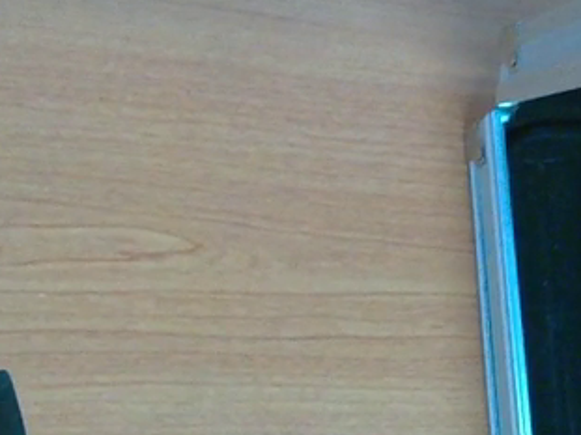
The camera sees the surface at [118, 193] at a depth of 30 cm.
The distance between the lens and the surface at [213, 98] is 31 cm.
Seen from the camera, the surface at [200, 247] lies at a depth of 30 cm.
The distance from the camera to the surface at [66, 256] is 29 cm.
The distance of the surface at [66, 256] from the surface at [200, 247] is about 5 cm.
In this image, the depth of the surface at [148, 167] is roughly 30 cm.
